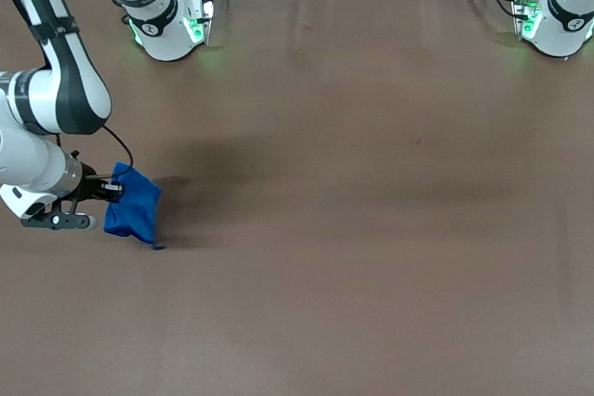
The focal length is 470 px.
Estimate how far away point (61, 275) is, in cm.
110.0
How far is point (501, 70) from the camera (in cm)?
127.6
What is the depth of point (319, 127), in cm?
122.7
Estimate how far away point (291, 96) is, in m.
1.257
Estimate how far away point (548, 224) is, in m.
1.118
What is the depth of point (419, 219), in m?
1.129
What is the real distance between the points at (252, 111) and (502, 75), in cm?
67.4
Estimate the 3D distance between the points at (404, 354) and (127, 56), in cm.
108.4
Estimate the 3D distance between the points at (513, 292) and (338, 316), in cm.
39.8
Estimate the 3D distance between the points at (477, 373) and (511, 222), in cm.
35.4
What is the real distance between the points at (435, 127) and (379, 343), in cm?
55.4
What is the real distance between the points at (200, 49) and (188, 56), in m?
0.038
